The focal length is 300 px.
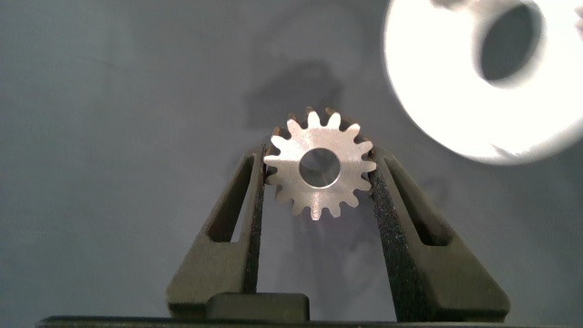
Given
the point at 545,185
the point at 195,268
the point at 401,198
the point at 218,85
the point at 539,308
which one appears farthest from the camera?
the point at 539,308

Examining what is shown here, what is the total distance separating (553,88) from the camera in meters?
0.182

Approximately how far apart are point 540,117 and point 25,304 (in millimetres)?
377

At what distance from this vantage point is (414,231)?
81 mm

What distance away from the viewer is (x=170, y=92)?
181 mm

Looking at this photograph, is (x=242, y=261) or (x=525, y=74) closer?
(x=242, y=261)

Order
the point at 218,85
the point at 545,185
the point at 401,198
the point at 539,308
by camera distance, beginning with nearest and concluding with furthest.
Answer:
1. the point at 401,198
2. the point at 218,85
3. the point at 545,185
4. the point at 539,308

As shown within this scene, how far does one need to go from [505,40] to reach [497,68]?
17mm

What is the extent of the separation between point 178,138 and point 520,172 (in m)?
0.229

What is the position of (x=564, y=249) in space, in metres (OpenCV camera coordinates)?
(0.199, 0.062, 0.214)

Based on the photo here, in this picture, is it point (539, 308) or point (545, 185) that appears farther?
point (539, 308)

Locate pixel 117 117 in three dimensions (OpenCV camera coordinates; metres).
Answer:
(-0.109, -0.029, 0.184)

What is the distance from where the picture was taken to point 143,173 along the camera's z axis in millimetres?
193

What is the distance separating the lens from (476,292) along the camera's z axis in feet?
0.214

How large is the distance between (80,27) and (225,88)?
0.090 m

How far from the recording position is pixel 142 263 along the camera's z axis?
208mm

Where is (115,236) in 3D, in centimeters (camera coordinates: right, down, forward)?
(-12.2, 5.0, 20.3)

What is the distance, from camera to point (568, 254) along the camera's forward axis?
21.5cm

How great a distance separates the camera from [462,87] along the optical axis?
179 mm

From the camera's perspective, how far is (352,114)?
0.187m

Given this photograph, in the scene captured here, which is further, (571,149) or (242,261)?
(571,149)

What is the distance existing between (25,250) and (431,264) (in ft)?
0.851

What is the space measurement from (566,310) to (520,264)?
57mm
